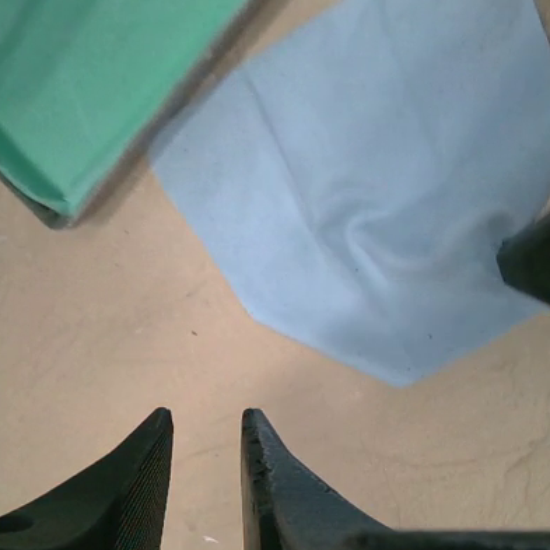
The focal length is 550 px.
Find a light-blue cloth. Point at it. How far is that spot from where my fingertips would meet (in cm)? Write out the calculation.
Where the fingertips would meet: at (207, 421), depth ≈ 14.8 cm
Light-blue cloth: at (353, 177), depth ≈ 19.9 cm
Ahead = object depth − fingertip depth = 19.9 − 14.8 = 5.1 cm
Right of the fingertips ≈ 5.0 cm
Down from the fingertips ≈ -8.1 cm
Distance = √(ahead² + right² + down²) = √(5.1² + 5.0² + (-8.1)²) = 10.8 cm
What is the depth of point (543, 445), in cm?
22.5
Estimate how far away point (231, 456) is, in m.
0.27
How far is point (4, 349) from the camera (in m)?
0.27
